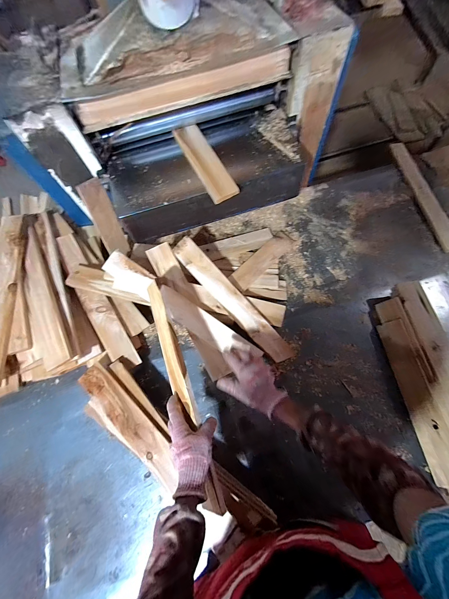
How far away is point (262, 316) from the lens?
0.700 m

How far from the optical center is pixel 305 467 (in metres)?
0.583

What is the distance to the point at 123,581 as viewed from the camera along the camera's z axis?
0.553m

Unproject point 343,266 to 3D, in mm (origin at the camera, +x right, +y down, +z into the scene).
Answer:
(397, -111, 790)

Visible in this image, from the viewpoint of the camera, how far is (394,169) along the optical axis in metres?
0.915

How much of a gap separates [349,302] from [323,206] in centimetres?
38.4

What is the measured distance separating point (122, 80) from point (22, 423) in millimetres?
943

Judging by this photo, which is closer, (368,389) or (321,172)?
(368,389)

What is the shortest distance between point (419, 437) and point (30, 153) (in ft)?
3.879

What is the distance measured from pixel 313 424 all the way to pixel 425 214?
843 millimetres

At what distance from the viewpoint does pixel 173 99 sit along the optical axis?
581mm

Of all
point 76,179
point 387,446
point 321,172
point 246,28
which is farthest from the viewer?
point 321,172

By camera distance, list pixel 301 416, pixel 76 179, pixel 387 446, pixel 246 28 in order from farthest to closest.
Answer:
1. pixel 76 179
2. pixel 387 446
3. pixel 246 28
4. pixel 301 416

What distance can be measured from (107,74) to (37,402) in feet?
2.870

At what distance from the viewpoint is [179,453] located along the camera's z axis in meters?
0.436

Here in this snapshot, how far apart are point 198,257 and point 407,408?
694 millimetres

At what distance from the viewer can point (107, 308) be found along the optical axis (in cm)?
71.0

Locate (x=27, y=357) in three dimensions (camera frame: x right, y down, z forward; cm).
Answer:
(-50.6, 14.9, 60.7)

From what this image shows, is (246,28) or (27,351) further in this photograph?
(27,351)

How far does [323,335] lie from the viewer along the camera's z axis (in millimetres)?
714

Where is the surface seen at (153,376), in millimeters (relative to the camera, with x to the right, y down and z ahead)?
(-218, 236, 725)

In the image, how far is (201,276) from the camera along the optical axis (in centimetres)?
69.6

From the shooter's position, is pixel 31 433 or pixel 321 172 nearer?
pixel 31 433
